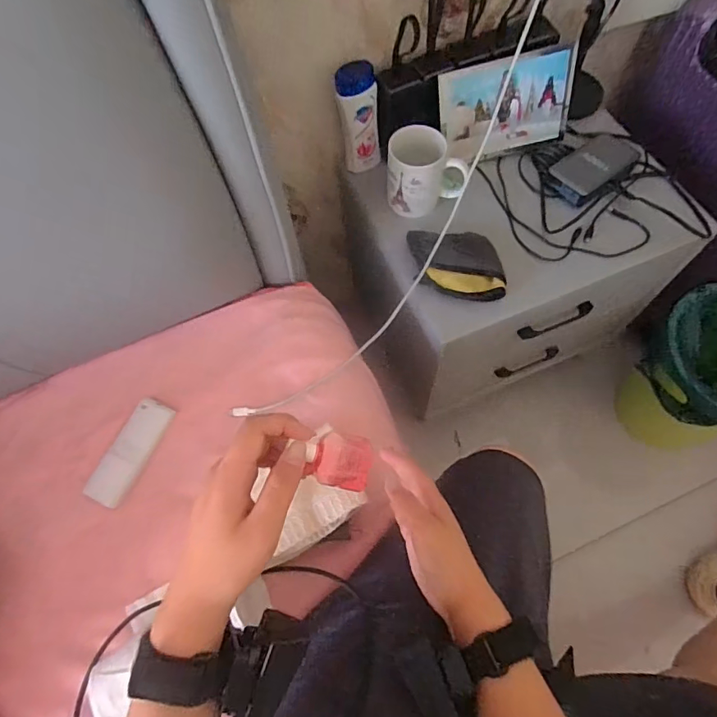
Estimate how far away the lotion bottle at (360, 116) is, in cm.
67.8
